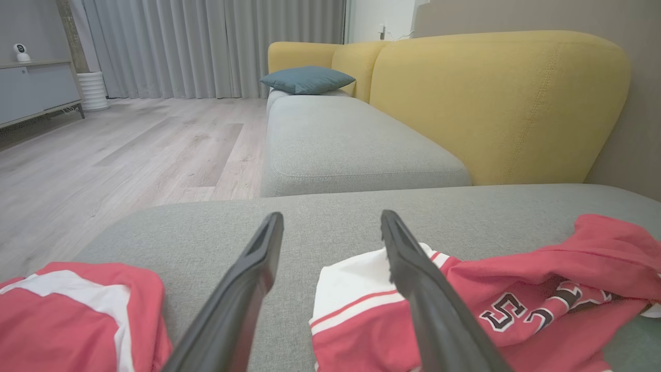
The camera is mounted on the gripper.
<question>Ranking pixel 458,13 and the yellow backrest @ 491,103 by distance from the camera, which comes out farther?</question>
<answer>pixel 458,13</answer>
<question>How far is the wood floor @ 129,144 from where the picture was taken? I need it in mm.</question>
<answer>1680</answer>
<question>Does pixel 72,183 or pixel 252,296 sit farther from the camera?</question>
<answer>pixel 72,183</answer>
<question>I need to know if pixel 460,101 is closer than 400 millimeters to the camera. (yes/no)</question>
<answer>No</answer>
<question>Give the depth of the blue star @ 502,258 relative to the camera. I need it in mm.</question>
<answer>Not in this picture</answer>
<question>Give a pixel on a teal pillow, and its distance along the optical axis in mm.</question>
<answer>308,79, 1576 millimeters</answer>
